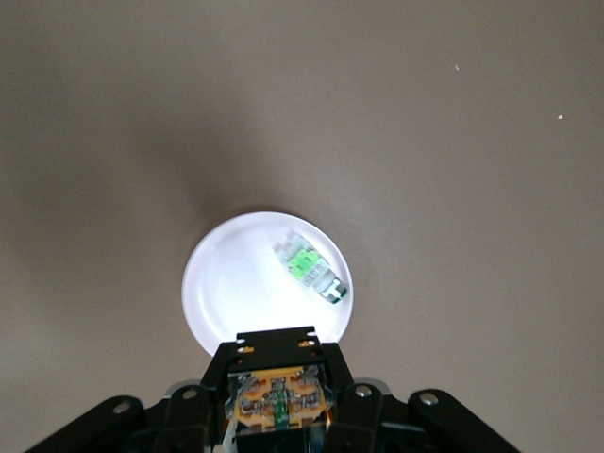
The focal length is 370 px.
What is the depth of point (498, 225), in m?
0.41
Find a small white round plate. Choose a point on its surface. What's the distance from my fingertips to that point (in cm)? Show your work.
Where the fingertips would meet: pixel (280, 360), depth ≈ 16.4 cm
Small white round plate: pixel (240, 290), depth ≈ 41.0 cm
Ahead = object depth − fingertip depth = 41.0 − 16.4 = 24.6 cm
Right of the fingertips ≈ -6.1 cm
Down from the fingertips ≈ 1.0 cm
Distance = √(ahead² + right² + down²) = √(24.6² + (-6.1)² + 1.0²) = 25.4 cm
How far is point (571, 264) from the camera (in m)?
0.42
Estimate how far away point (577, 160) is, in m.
0.40
